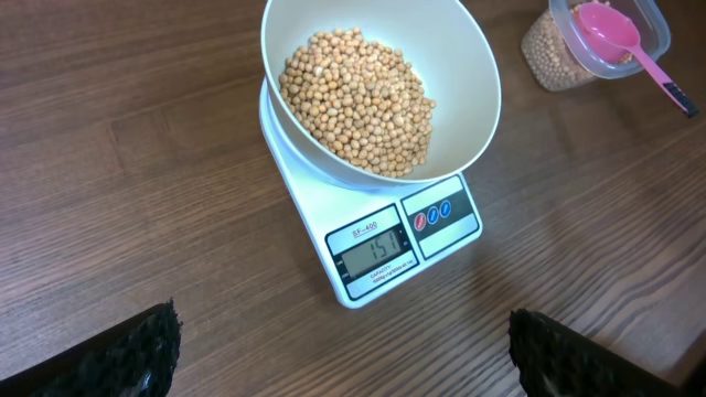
Does the scale at (442, 215) lie beyond 20 cm of the camera?

yes

depth of the bowl at (469, 82)

27.4 cm from the camera.

Can you tell how far point (45, 365) is from the camera?

Point (45, 365) sits about 6.2 cm away.

